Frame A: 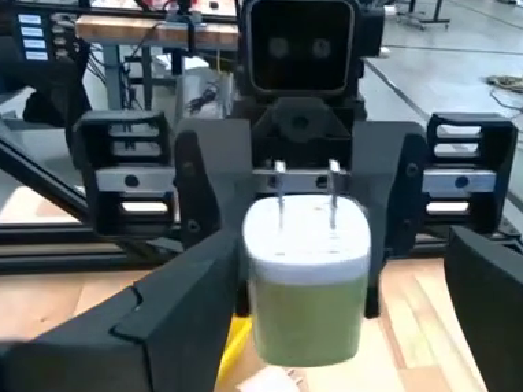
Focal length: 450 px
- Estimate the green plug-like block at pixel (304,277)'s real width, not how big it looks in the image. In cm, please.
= 2.8
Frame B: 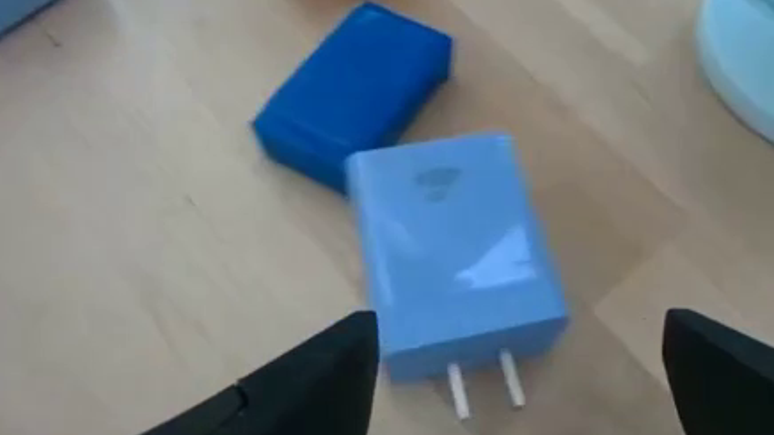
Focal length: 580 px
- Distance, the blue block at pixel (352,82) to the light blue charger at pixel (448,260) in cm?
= 7.1
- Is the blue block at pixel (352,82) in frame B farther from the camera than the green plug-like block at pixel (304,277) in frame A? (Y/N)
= Y.
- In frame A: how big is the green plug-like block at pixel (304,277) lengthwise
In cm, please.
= 4.2
